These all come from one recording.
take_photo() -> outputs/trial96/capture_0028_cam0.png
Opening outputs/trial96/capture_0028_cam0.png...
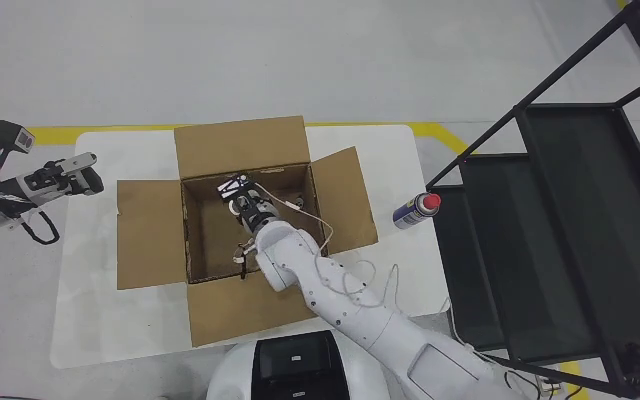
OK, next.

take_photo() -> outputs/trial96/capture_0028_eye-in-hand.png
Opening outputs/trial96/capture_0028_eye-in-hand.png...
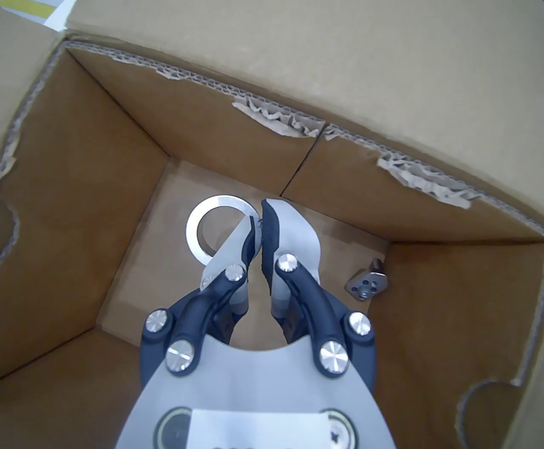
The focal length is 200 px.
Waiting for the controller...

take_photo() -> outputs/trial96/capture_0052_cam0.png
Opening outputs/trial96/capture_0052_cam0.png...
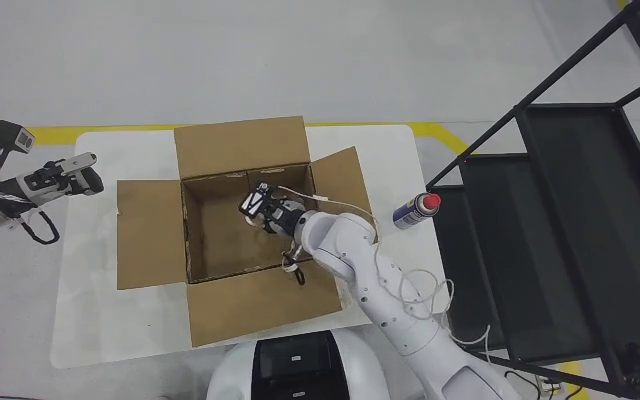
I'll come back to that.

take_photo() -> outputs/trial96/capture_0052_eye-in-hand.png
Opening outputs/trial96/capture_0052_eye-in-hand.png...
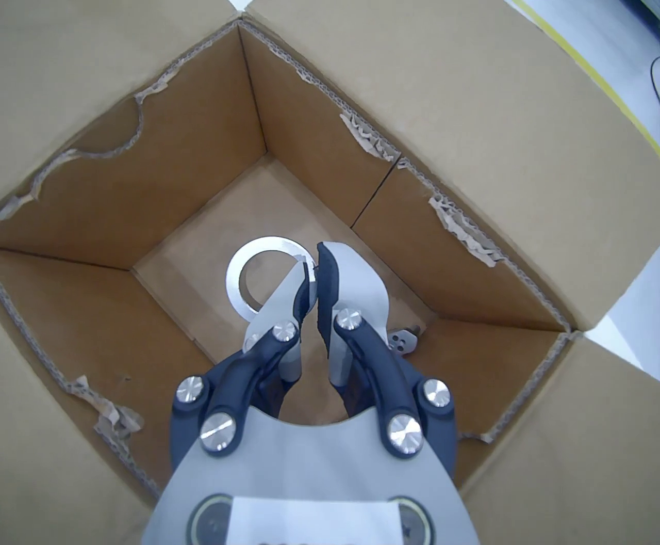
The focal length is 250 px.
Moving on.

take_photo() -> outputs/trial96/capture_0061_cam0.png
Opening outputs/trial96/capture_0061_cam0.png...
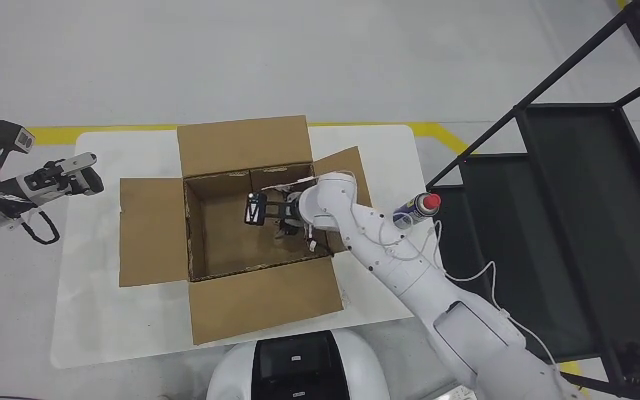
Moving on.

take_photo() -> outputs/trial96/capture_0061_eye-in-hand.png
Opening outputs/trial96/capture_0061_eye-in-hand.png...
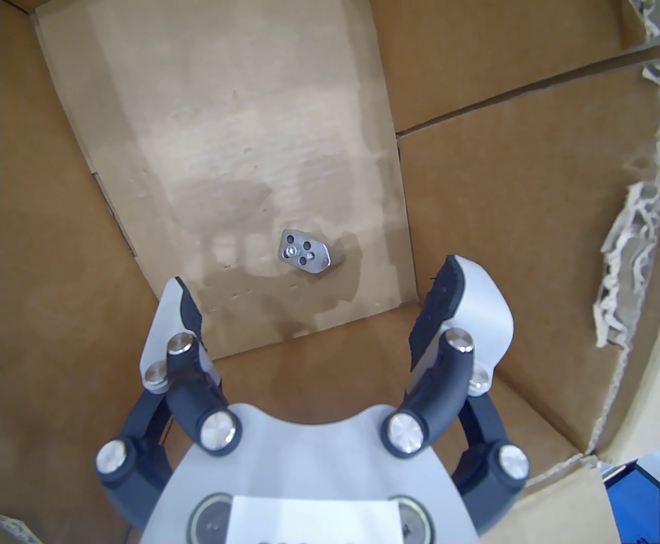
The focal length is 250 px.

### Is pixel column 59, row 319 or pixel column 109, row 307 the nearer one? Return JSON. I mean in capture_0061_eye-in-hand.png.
{"value": "pixel column 59, row 319"}

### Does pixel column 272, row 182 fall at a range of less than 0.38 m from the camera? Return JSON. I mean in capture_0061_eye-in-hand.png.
{"value": true}

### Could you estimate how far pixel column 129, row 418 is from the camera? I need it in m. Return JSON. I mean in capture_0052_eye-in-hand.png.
{"value_m": 0.131}

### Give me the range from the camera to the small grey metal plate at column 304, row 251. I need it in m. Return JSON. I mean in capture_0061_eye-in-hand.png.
{"value_m": 0.183}

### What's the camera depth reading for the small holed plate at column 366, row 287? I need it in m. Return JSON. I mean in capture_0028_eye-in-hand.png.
{"value_m": 0.218}

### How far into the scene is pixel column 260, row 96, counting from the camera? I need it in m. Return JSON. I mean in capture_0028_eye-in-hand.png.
{"value_m": 0.092}

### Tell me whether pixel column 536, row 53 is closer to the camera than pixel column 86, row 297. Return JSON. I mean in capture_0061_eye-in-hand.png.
{"value": true}

